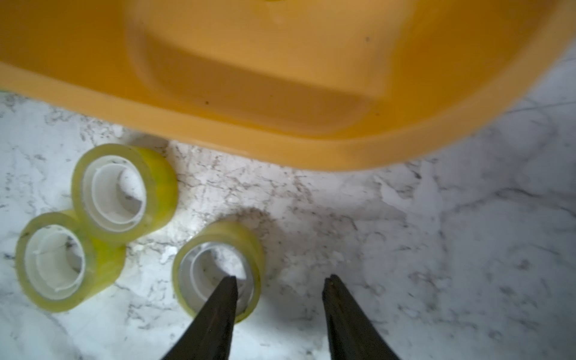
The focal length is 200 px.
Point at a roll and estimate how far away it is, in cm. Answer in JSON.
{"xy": [124, 183], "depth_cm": 11.8}
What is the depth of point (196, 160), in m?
0.113
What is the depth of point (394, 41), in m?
0.097
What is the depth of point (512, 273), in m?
0.097
